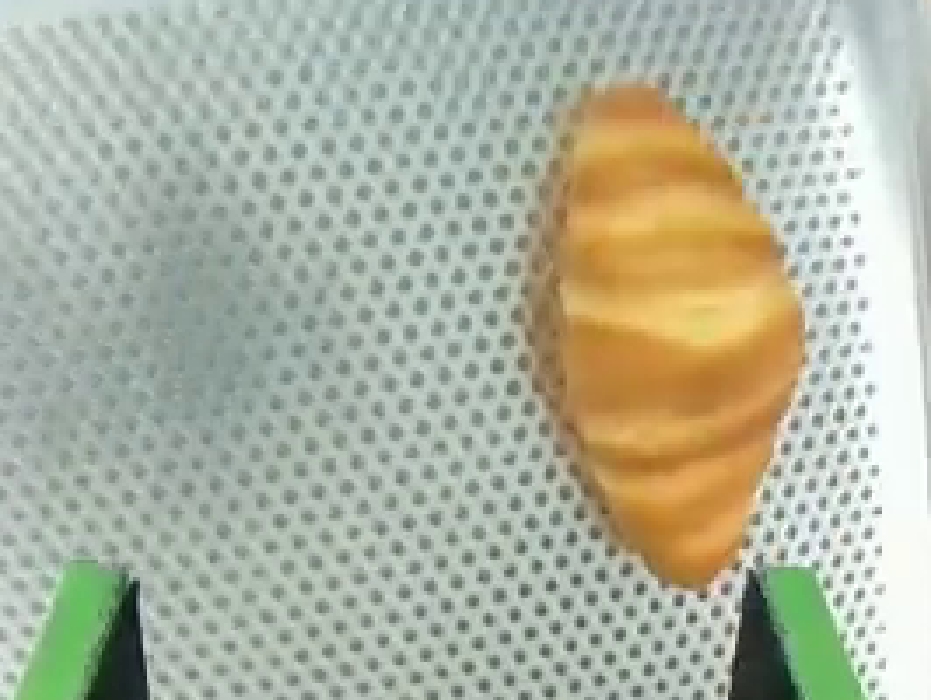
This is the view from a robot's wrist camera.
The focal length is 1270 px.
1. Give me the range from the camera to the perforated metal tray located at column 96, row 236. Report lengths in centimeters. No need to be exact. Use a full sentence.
In camera coordinates, the perforated metal tray located at column 96, row 236 has a depth of 34 centimeters.
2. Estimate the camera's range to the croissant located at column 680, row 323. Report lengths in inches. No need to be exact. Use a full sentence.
The croissant located at column 680, row 323 has a depth from the camera of 13 inches.
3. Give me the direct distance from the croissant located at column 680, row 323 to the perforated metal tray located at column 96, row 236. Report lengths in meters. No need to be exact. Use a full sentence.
The distance of the croissant located at column 680, row 323 from the perforated metal tray located at column 96, row 236 is about 0.16 meters.
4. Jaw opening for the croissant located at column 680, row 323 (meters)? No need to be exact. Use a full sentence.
The real width of the croissant located at column 680, row 323 is roughly 0.07 meters.
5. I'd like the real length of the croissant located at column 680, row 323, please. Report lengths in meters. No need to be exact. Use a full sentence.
The physical length of the croissant located at column 680, row 323 comes to roughly 0.13 meters.
